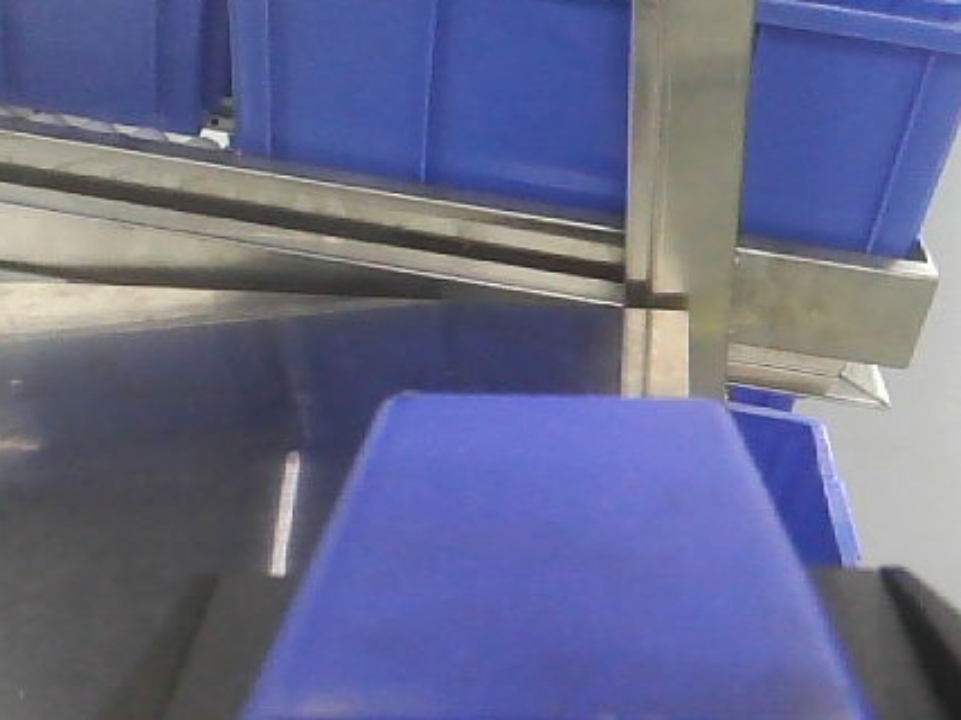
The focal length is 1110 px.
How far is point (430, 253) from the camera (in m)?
0.707
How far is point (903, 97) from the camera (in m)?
0.674
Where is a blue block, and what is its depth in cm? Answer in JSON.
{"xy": [557, 694], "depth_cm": 7.2}
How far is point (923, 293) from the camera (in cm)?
70.2
